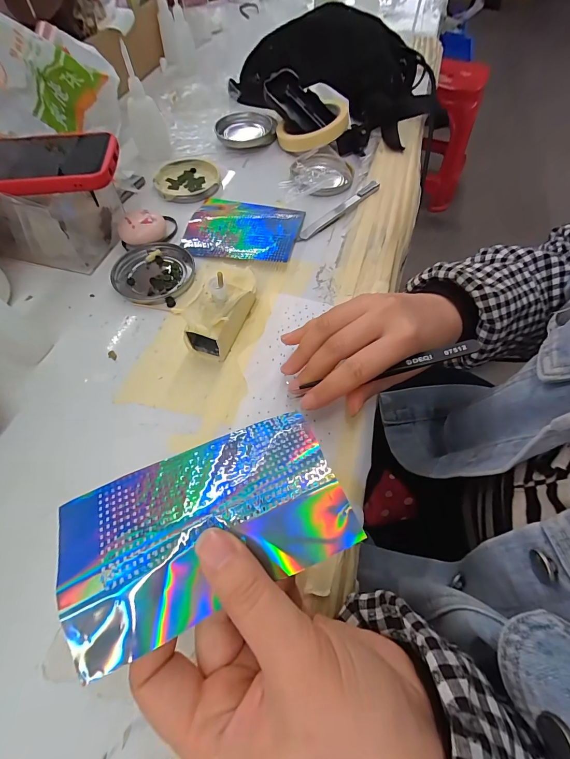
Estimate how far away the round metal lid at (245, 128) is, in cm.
46.1
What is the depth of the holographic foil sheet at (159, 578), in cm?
14.9
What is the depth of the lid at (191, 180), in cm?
41.0
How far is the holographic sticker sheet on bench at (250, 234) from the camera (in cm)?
36.0
